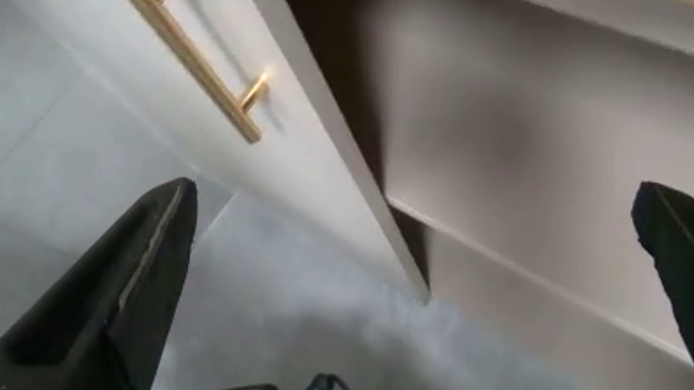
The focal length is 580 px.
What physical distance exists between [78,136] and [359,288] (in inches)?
17.56

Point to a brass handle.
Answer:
(187, 44)

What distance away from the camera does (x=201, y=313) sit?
967 millimetres

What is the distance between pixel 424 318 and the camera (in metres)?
0.830

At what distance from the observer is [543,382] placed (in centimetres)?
74.1

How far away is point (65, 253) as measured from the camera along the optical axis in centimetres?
83.0

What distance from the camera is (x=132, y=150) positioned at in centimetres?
83.8

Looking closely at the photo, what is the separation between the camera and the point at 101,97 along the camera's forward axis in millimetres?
762

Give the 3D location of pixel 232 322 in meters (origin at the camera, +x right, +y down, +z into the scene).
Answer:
(-0.183, 0.207, 0.934)

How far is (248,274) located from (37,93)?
16.31 inches

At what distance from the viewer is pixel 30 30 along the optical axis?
0.661 m

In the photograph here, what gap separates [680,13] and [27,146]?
29.73 inches

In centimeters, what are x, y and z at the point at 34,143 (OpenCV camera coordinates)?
(-38.3, -6.4, 72.3)

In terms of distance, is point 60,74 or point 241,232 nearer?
point 60,74

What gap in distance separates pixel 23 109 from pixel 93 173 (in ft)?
0.448

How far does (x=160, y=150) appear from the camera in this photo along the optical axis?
34.69 inches
